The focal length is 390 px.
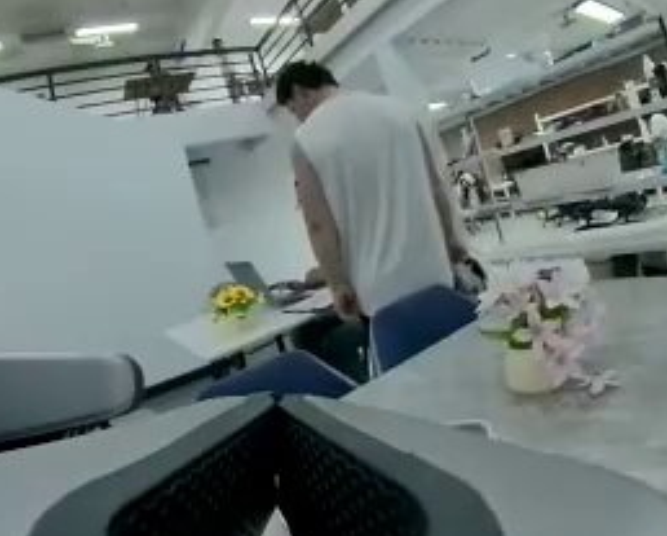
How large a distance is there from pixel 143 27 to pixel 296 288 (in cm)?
607.1

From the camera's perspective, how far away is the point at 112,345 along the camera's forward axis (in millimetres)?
2639

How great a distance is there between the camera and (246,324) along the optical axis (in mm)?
1472

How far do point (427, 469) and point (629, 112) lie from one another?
2.748 m

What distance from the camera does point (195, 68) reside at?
448.6 centimetres

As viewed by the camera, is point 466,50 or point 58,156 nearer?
point 58,156

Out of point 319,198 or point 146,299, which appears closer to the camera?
point 319,198

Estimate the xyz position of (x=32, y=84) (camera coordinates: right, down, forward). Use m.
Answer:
(-3.734, -2.215, 3.652)

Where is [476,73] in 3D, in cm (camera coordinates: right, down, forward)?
(107.2, -135.9, 256.6)

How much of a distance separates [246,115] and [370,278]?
427.2cm

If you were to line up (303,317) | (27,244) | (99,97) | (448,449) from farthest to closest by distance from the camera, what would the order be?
1. (99,97)
2. (27,244)
3. (303,317)
4. (448,449)

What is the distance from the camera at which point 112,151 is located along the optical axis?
8.976 feet

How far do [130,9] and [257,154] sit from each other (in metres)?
3.447

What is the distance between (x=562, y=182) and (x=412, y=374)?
2.301 metres

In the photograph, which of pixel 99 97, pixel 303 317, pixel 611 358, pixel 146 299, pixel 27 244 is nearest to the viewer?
pixel 611 358

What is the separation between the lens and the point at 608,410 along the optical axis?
51.1cm

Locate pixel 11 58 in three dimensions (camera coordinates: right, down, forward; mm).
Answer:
(-5115, -3245, 4407)

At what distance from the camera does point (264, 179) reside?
5.197 metres

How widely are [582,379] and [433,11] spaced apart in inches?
122.93

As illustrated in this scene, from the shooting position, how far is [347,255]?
4.082 feet

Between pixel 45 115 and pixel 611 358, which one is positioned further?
pixel 45 115

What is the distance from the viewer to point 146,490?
66 millimetres

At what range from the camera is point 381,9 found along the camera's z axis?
2.945 meters
